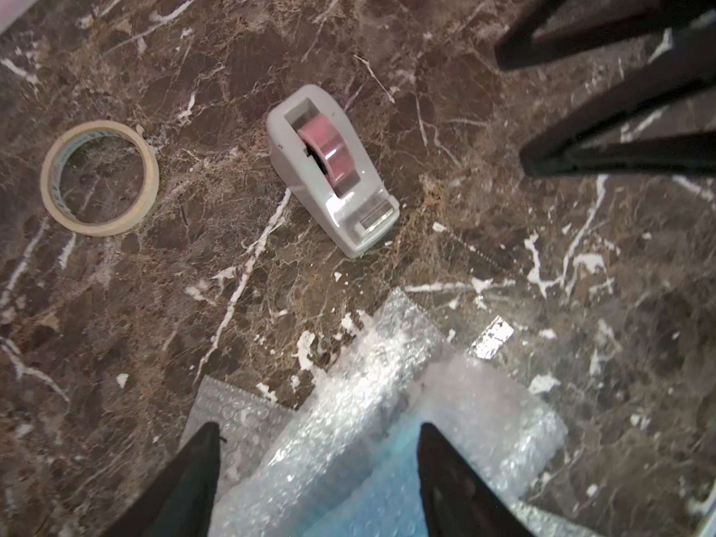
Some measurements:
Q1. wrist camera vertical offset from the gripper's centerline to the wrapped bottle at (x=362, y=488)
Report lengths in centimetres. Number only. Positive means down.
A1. +16.1

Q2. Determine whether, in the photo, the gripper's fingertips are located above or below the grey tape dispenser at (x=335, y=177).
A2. below

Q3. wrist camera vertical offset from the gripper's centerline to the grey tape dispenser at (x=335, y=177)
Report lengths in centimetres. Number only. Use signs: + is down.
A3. -4.6

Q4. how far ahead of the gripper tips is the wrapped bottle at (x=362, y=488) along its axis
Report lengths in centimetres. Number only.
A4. 7.4

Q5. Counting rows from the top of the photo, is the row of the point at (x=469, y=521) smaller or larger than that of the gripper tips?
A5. larger

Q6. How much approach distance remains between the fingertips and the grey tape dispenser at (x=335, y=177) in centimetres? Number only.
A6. 15.3

